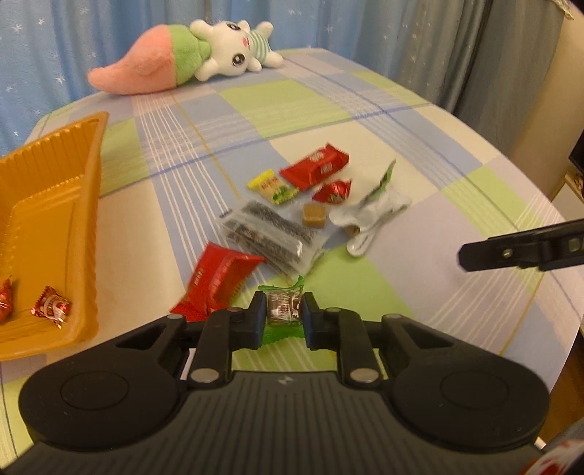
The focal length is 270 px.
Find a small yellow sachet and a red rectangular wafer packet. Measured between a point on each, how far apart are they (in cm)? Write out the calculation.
Small yellow sachet: pixel (272, 186), depth ≈ 26.0 cm
Red rectangular wafer packet: pixel (315, 166), depth ≈ 26.0 cm
Gap in the image plane ≈ 4.7 cm
Depth gap = 26.0 − 26.0 = 0.0 cm
Straight-line distance = √(gap in the image plane² + depth gap²) = √(4.7² + 0.0²) = 4.7 cm
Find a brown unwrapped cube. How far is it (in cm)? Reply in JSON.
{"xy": [313, 216], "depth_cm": 24.0}
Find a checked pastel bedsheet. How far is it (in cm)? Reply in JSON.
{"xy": [419, 182], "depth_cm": 29.5}
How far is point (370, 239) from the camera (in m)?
0.23
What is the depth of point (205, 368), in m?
0.06
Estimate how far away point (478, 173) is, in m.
0.32
